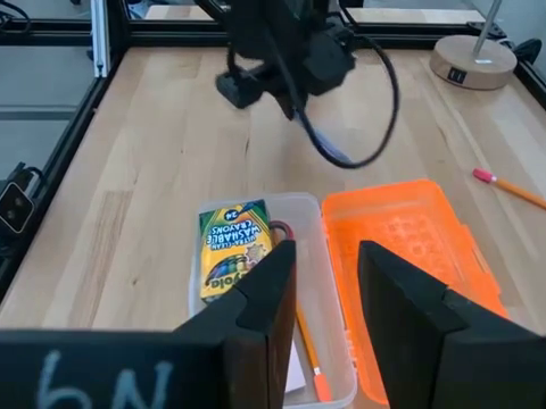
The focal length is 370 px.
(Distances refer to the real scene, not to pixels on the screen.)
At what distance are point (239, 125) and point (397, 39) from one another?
0.391 m

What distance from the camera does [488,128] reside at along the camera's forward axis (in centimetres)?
54.6

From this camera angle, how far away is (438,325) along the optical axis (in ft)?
0.200

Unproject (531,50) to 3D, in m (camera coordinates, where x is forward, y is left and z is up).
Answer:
(0.657, -0.484, 0.288)

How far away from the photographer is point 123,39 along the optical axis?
0.686 m

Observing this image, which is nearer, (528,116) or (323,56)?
(323,56)

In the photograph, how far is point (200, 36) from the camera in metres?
0.701

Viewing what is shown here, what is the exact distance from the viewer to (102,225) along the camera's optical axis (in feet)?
1.410

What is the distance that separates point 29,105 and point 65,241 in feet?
5.957

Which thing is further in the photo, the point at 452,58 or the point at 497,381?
the point at 452,58

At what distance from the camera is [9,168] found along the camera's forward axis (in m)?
1.549

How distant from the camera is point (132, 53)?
696mm

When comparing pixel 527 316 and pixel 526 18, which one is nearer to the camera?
pixel 527 316

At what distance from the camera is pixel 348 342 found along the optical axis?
0.336m

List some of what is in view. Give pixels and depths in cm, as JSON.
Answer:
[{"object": "thin pencil", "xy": [307, 342], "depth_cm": 33.2}, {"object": "green-and-yellow crayon box", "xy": [234, 250], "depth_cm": 35.2}]

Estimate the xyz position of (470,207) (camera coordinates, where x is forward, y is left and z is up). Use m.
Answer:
(0.444, -0.245, -0.004)

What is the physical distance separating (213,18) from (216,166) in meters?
0.363

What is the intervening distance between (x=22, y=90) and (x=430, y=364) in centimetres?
237.8
